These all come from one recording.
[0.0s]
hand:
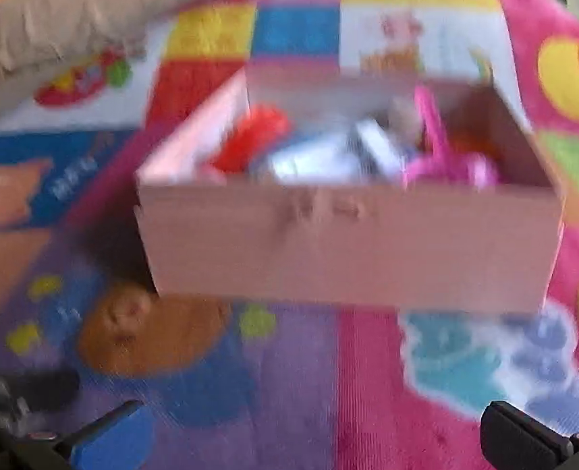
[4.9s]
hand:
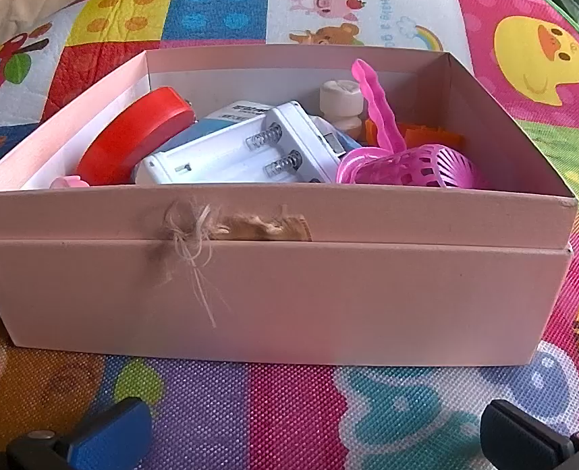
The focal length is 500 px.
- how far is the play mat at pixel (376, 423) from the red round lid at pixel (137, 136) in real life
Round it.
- The 3D distance between the red round lid at pixel (137, 136) and the play mat at pixel (376, 423) comes to 15cm.
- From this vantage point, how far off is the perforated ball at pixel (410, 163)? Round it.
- By my estimate, the perforated ball at pixel (410, 163) is 17cm from the camera.
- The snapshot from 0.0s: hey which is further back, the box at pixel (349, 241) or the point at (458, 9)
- Of the box at pixel (349, 241) and the point at (458, 9), the one sitting further away is the point at (458, 9).
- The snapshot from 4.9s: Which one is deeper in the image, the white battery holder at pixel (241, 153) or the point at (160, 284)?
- Between the white battery holder at pixel (241, 153) and the point at (160, 284), the one that lies farther from the camera is the white battery holder at pixel (241, 153).
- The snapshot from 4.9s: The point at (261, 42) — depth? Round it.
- The point at (261, 42) sits 44cm from the camera.
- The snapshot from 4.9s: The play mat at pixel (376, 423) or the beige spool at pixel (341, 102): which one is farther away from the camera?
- Of the play mat at pixel (376, 423) and the beige spool at pixel (341, 102), the one farther from the camera is the beige spool.
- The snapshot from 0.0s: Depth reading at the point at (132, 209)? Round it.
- The camera is separated from the point at (132, 209) by 35cm.
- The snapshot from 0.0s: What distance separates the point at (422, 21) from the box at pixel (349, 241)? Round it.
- Between the point at (422, 21) and the box at pixel (349, 241), the distance is 42cm.
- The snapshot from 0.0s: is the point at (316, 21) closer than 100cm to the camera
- yes
